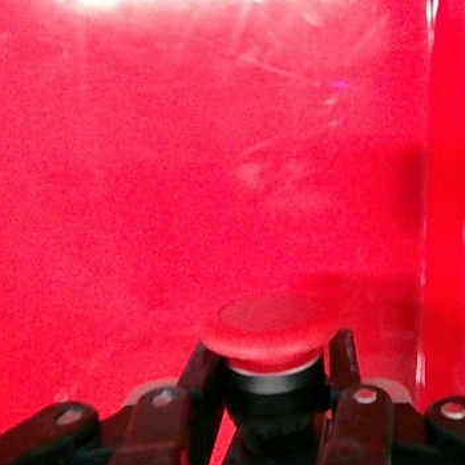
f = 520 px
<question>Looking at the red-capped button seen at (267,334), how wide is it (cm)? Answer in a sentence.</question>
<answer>Width-wise, the red-capped button seen at (267,334) comes in at 3.6 centimetres.</answer>
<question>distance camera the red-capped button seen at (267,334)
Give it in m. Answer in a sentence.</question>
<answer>The distance between the lens and the red-capped button seen at (267,334) is 0.143 metres.</answer>
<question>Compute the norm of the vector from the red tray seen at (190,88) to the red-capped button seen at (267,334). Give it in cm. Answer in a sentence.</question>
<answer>The distance separating the red tray seen at (190,88) and the red-capped button seen at (267,334) is roughly 9.7 centimetres.</answer>
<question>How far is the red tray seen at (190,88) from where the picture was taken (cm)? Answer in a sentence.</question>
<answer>The z-distance from the camera to the red tray seen at (190,88) is 19.1 centimetres.</answer>
